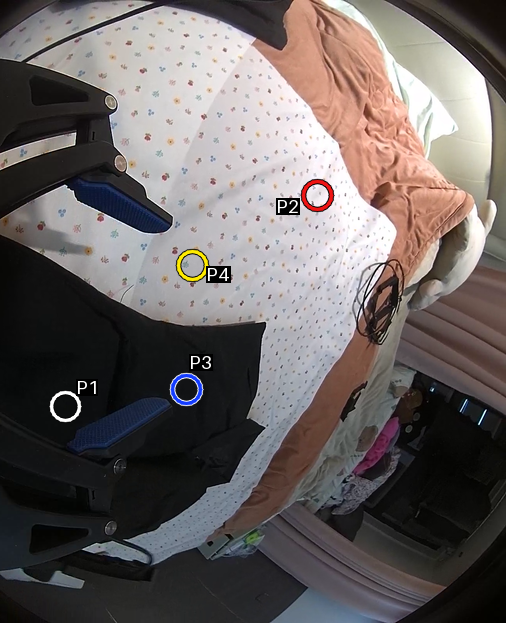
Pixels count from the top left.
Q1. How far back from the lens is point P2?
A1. 0.354 meters

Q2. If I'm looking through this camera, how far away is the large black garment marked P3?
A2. 0.283 meters

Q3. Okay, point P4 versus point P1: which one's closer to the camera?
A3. Point P1

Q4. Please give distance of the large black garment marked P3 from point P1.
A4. 0.150 meters

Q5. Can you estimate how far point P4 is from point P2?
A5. 0.256 meters

